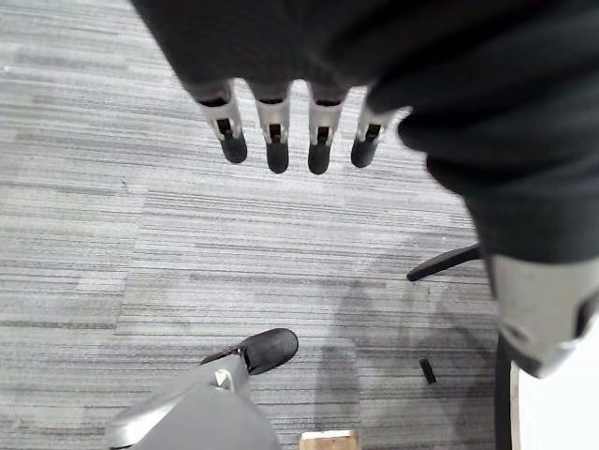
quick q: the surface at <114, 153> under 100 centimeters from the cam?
yes
